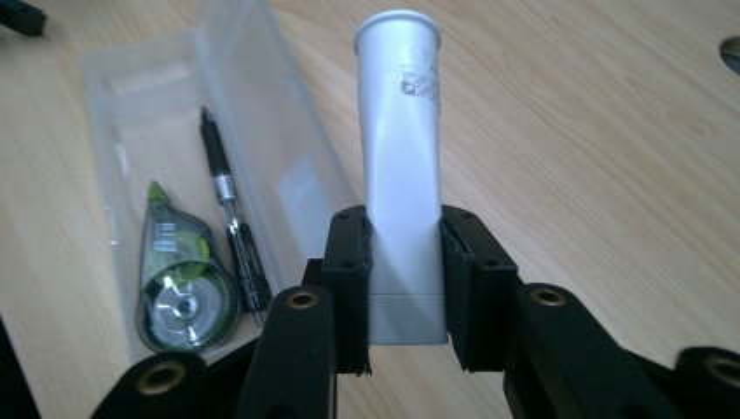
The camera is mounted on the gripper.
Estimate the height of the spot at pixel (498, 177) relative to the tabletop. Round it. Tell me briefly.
The spot at pixel (498, 177) is 0 cm above the tabletop.
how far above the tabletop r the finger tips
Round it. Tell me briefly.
To bring its tips level with the tabletop, the hand must descend 11 cm.
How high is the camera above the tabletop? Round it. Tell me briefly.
The camera is 21 cm above the tabletop.
